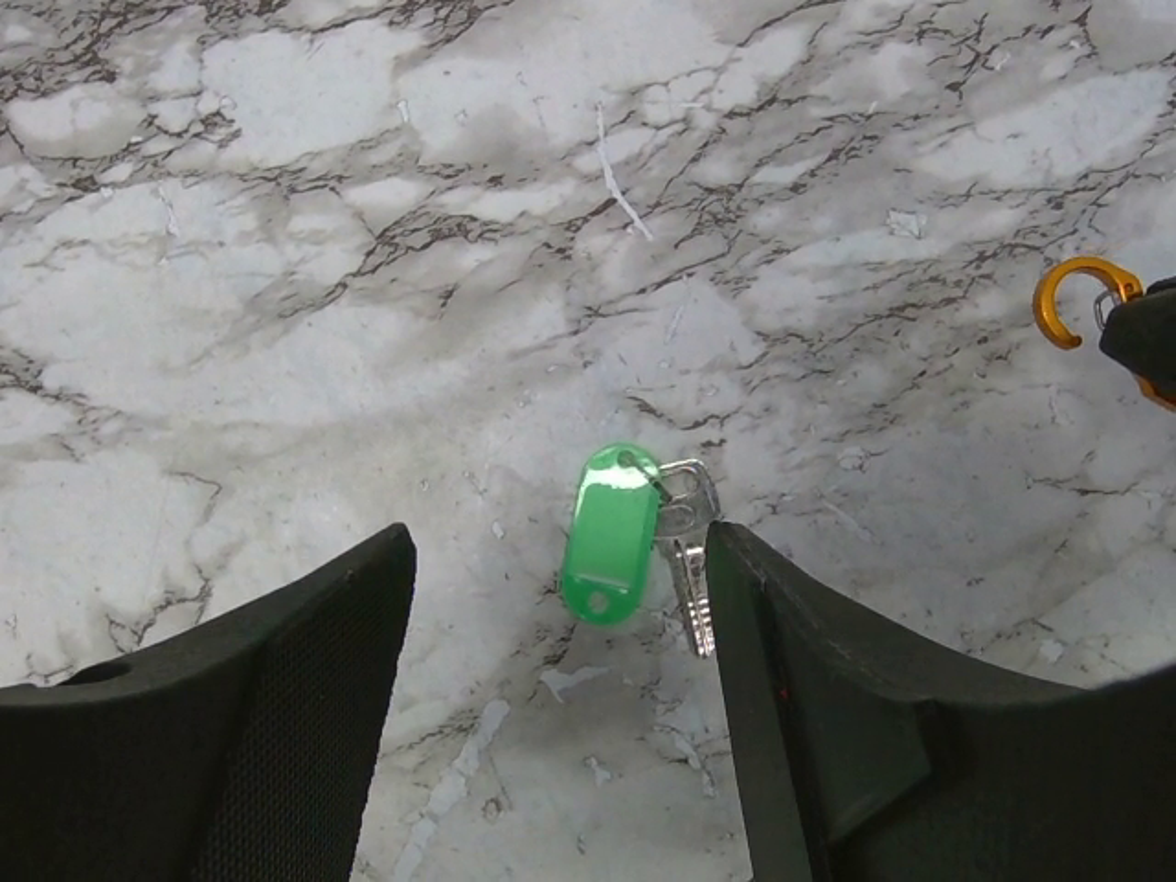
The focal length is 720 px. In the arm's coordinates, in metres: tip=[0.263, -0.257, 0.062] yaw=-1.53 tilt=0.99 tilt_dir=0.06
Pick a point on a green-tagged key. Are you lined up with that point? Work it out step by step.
Green-tagged key: at (614, 522)
Spot straight below the gripper: (571, 538)
Gap right in the picture ≈ 0.011 m
Gap up in the picture ≈ 0.005 m
Picture right, in the arm's axes = (cos(yaw), sin(yaw)) = (cos(-1.53), sin(-1.53)) = (0.041, -0.999)
Picture up, in the arm's axes = (-sin(yaw), cos(yaw)) = (0.999, 0.041)
Move = gap right · picture right + gap up · picture up = 0.011 · (0.041, -0.999) + 0.005 · (0.999, 0.041) = (0.005, -0.011) m
Target = tip + move = (0.263, -0.257) + (0.005, -0.011) = (0.268, -0.268) m
Length of the move = √(0.005² + (-0.011)²) = 0.012 m
Lined up (within 0.02 m)? 0.012 < 0.02, so yes
